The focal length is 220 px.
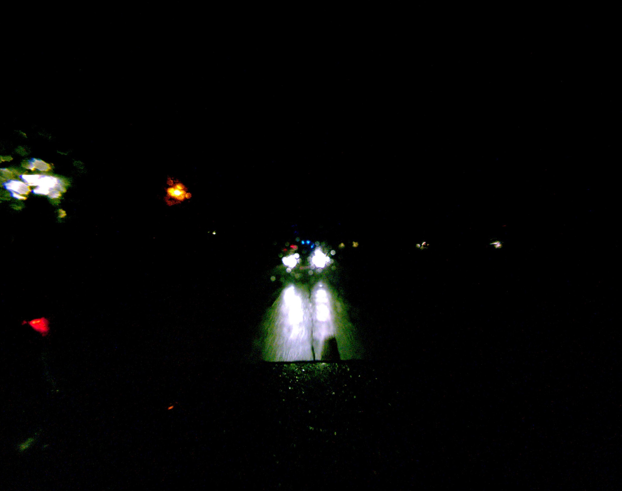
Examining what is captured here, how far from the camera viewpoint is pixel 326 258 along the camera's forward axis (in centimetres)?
2989

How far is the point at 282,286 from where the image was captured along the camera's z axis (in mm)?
9546

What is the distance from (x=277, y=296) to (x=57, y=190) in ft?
158

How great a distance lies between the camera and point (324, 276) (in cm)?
1188

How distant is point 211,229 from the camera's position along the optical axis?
25519 mm

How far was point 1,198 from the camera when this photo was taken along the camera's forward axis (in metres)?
29.7

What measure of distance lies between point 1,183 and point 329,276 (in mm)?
48770

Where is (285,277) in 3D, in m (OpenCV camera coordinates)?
(-1.46, 1.85, 12.57)

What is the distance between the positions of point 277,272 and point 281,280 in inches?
148

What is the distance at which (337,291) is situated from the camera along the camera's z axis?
8069mm

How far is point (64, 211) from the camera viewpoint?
33108 mm

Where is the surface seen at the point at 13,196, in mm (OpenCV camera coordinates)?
(-40251, -6443, 30008)

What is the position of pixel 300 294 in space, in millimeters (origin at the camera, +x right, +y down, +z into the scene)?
(-383, 1763, 7789)

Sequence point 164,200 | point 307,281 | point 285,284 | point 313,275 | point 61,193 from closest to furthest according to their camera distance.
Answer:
point 285,284, point 307,281, point 313,275, point 61,193, point 164,200

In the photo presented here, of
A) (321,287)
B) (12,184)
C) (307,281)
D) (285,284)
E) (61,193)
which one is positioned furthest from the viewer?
(61,193)

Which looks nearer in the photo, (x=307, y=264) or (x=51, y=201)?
(x=307, y=264)

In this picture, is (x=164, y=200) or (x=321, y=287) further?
(x=164, y=200)

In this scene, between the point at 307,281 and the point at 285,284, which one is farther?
the point at 307,281

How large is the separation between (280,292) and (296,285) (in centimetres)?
262

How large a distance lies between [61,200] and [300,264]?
154ft

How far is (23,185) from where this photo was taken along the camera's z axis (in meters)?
31.0

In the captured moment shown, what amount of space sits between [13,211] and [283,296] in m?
45.6

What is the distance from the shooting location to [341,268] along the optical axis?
612 inches
